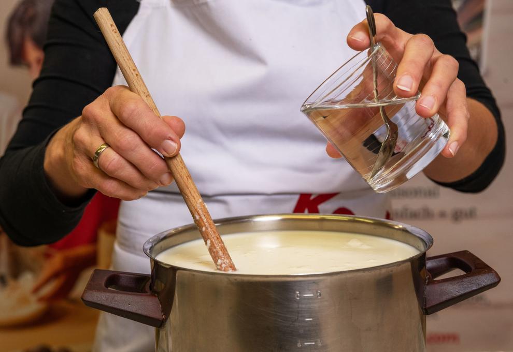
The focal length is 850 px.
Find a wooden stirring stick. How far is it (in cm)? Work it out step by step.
Position in the image: (175, 160)
Edges: (98, 9), (229, 270)
Size in the image = sqrt((229 - 98)^2 + (270 - 9)^2) = 292 px
True size ≈ 22.9 cm
Distance = focal length * true size / size in the image = 850 * 22.9 / 292 = 66.7 cm
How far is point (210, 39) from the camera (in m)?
0.920
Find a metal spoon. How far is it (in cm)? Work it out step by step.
Position in the image: (387, 121)
Edges: (370, 6), (382, 168)
Size in the image = sqrt((382 - 370)^2 + (168 - 6)^2) = 162 px
True size ≈ 12.8 cm
Distance = focal length * true size / size in the image = 850 * 12.8 / 162 = 67.2 cm
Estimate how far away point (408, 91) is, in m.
0.635
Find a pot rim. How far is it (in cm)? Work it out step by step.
Position in the image: (277, 217)
Edges: (142, 246), (430, 238)
Size in the image = sqrt((430 - 142)^2 + (246 - 238)^2) = 288 px
True size ≈ 24.5 cm
Distance = focal length * true size / size in the image = 850 * 24.5 / 288 = 72.3 cm
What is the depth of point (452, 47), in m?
0.936
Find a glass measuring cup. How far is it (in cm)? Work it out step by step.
Position in the image: (367, 125)
Edges: (331, 75), (421, 169)
Size in the image = sqrt((421 - 331)^2 + (169 - 75)^2) = 130 px
True size ≈ 10.3 cm
Distance = focal length * true size / size in the image = 850 * 10.3 / 130 = 67.3 cm
